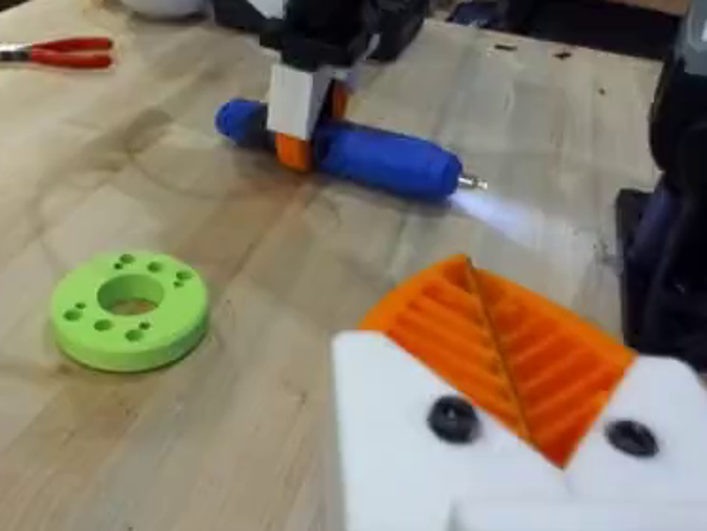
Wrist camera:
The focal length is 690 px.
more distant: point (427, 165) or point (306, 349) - point (427, 165)
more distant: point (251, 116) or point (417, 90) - point (417, 90)
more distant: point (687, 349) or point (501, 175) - point (501, 175)
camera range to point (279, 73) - 49.8 cm
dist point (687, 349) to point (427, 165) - 21.2 cm
